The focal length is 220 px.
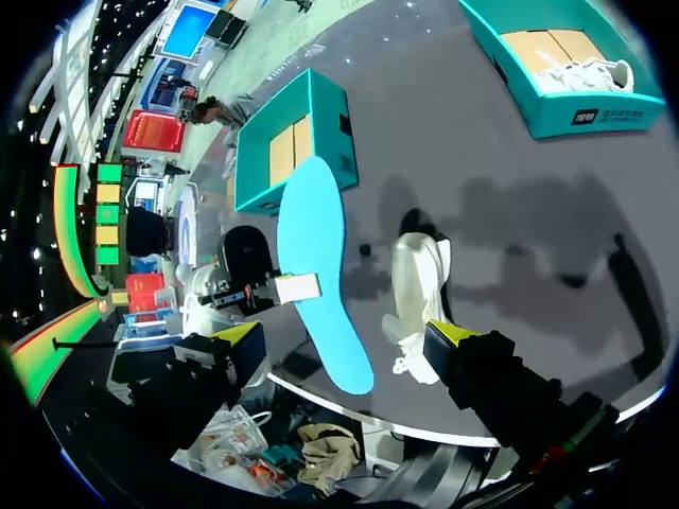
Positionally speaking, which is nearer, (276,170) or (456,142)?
(456,142)

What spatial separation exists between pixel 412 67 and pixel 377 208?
37.2 centimetres

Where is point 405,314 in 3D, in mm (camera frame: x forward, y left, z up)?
(330, -96, -109)

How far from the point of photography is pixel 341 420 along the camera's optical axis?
123.6 cm

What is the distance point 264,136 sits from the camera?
703 millimetres

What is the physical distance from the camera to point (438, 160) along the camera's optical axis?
39.0 cm

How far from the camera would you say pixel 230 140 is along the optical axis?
1907mm

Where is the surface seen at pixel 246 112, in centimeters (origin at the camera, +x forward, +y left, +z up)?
(163.0, 87.6, 117.8)

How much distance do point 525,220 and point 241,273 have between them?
44.3 cm

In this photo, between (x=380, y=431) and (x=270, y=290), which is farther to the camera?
(x=380, y=431)

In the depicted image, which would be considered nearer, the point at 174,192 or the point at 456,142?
the point at 456,142

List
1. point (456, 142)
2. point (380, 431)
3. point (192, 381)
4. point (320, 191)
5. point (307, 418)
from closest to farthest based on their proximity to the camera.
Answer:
point (192, 381) → point (320, 191) → point (456, 142) → point (380, 431) → point (307, 418)

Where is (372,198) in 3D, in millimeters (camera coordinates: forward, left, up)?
(488, -63, 101)

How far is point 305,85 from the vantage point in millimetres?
484

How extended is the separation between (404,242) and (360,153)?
28.6 centimetres

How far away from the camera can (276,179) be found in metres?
0.718

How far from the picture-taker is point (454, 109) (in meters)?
0.357

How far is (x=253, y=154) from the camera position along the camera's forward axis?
27.23 inches

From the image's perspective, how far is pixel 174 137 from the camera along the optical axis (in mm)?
5053

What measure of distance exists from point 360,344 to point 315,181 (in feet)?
0.525

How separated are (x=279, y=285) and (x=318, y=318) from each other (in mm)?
50

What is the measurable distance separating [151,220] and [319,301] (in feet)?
22.498

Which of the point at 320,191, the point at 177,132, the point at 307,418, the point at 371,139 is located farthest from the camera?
the point at 177,132
